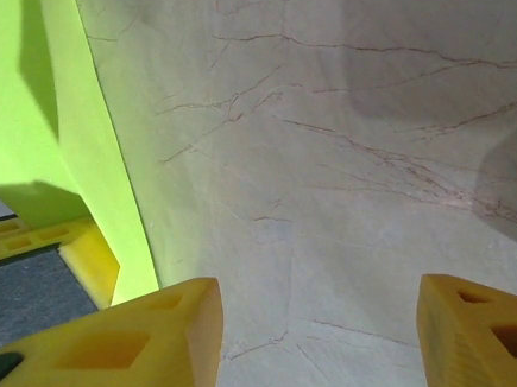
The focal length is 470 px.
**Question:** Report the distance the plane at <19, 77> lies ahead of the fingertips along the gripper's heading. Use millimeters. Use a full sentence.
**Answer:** The approach depth from the fingertips to the plane at <19, 77> is about 98 mm.

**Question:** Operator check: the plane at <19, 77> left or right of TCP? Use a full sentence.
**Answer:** To reach the plane at <19, 77>, the hand has to go left.

